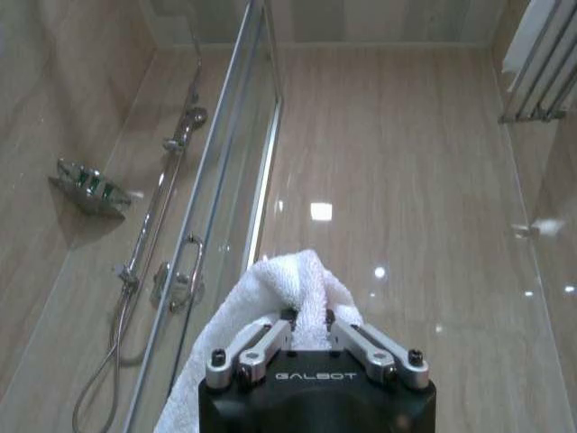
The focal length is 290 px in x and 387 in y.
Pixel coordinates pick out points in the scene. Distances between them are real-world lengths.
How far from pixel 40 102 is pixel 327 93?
130.0 centimetres

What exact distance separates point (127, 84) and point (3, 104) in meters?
0.664

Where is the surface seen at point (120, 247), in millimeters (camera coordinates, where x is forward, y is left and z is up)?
(1341, 795, -101)

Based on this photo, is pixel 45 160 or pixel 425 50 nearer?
pixel 45 160

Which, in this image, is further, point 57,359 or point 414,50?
point 414,50

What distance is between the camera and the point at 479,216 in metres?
1.242

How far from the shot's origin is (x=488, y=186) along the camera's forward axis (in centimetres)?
128.9

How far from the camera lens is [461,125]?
4.671 feet

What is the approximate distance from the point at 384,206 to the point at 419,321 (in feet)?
1.302

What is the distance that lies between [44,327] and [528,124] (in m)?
2.121

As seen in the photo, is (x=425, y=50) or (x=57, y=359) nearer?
(x=57, y=359)

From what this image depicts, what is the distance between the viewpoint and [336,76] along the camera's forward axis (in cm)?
162.8

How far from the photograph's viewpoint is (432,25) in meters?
1.572

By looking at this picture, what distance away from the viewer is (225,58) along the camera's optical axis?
5.821ft

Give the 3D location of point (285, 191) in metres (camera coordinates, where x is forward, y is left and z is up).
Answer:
(1.382, 0.036, 0.095)

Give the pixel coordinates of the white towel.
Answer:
[287,287]

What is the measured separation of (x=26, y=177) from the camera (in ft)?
3.833

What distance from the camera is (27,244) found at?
1.181 meters
